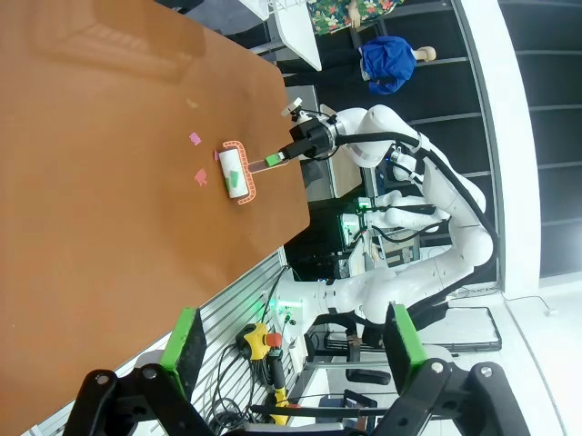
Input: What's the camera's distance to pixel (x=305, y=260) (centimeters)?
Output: 199.8 cm.
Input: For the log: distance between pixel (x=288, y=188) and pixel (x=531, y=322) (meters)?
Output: 2.769 m.
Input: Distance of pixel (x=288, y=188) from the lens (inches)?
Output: 39.6 in.
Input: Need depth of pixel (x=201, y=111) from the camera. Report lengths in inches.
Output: 24.3 in.
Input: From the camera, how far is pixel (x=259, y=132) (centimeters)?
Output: 86.4 cm.
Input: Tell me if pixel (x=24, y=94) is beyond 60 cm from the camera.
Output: No.
